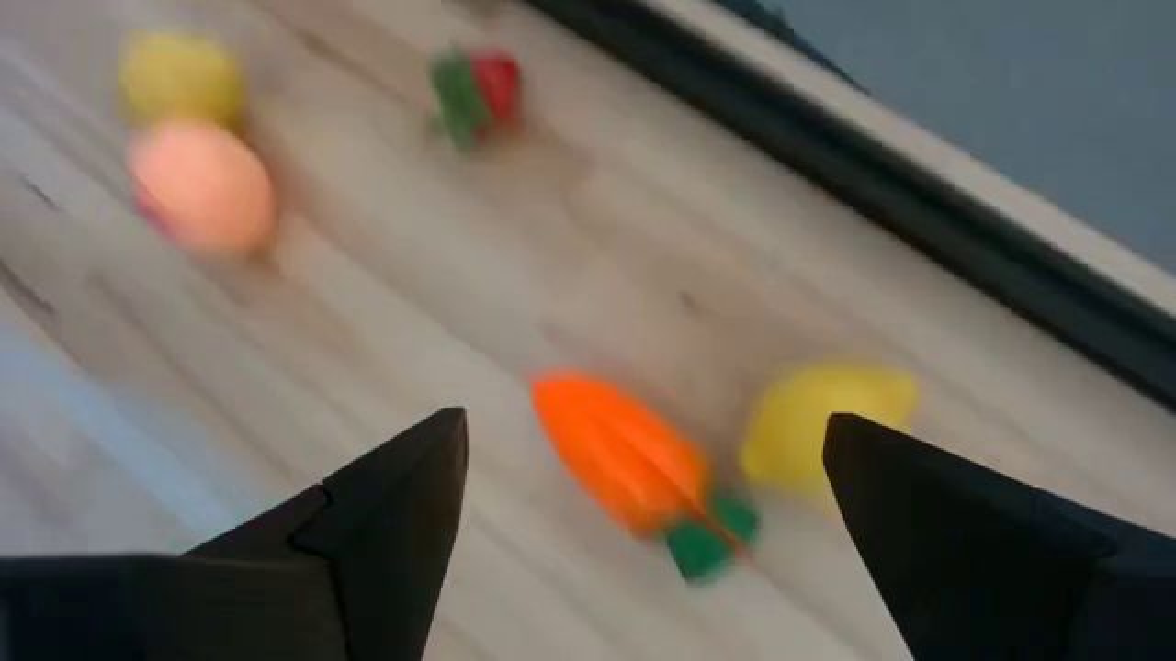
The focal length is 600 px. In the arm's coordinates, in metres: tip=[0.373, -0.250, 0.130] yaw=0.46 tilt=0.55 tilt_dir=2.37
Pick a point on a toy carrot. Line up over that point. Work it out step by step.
Toy carrot: pixel (625, 456)
Where the gripper would land: (672, 435)
Error right in the picture ≈ -0.016 m
Error up in the picture ≈ -0.007 m
Picture right, in the arm's axes = (cos(yaw), sin(yaw)) = (cos(0.46), sin(0.46)) = (0.896, 0.444)
Picture up, in the arm's axes = (-sin(yaw), cos(yaw)) = (-0.444, 0.896)
Move = error right × picture right + error up × picture up = -0.016 × (0.896, 0.444) + (-0.007) × (-0.444, 0.896) = (-0.011, -0.013) m
New position = tip + move = (0.373, -0.250) + (-0.011, -0.013) = (0.362, -0.263) m
Length of the move = √((-0.011)² + (-0.013)²) = 0.017 m
Lined up before the move (within 0.02 m)? 0.017 < 0.02, so yes
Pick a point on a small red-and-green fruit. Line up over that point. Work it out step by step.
Small red-and-green fruit: pixel (478, 92)
Where the gripper would land: (672, 435)
Error right in the picture ≈ -0.072 m
Error up in the picture ≈ 0.130 m
Picture right, in the arm's axes = (cos(yaw), sin(yaw)) = (cos(0.46), sin(0.46)) = (0.896, 0.444)
Picture up, in the arm's axes = (-sin(yaw), cos(yaw)) = (-0.444, 0.896)
Move = error right × picture right + error up × picture up = -0.072 × (0.896, 0.444) + 0.130 × (-0.444, 0.896) = (-0.122, 0.085) m
New position = tip + move = (0.373, -0.250) + (-0.122, 0.085) = (0.251, -0.165) m
Length of the move = √((-0.122)² + 0.085²) = 0.149 m
Lined up before the move (within 0.02 m)? 0.149 ≥ 0.02, so no
